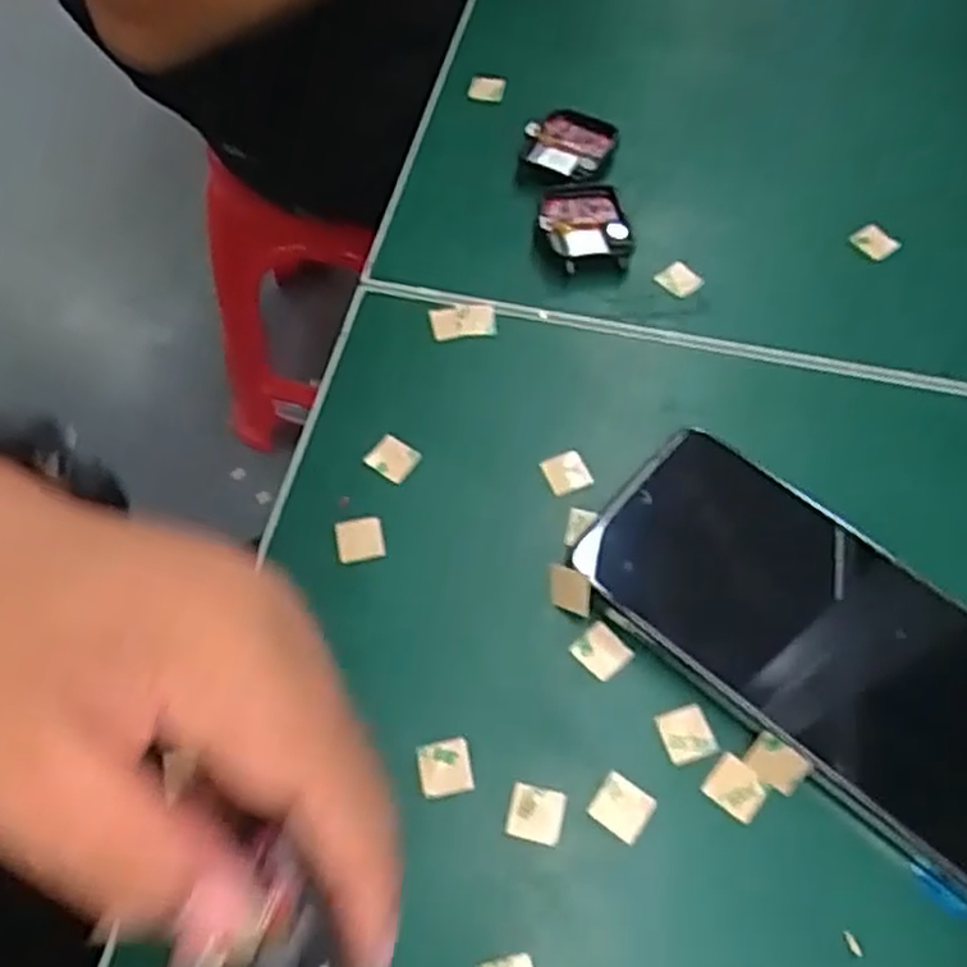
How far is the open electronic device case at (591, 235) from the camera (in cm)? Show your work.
Endpoints: (537, 229), (631, 229)
Real size ≈ 4.0 cm
Apparent size = 631 − 537 = 94 px
Focal length ≈ 890 px
Depth = focal length × real size / apparent size = 890 × 4.0 / 94 = 37.9 cm
